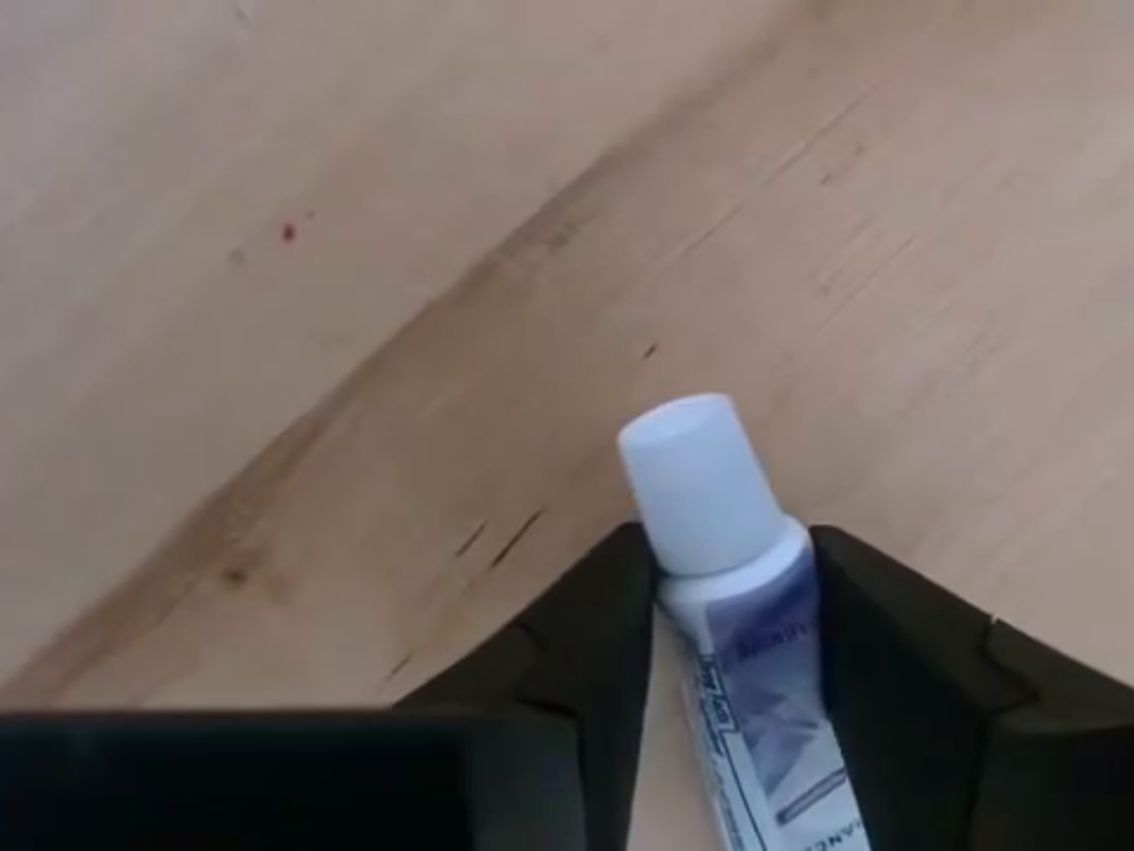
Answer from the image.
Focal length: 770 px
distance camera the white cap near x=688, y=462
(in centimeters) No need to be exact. 9 cm.
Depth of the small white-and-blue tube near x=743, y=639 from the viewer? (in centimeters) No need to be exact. 9 cm.
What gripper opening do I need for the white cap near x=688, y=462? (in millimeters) 16 mm.
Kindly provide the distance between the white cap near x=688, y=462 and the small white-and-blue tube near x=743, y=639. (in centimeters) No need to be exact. 2 cm.
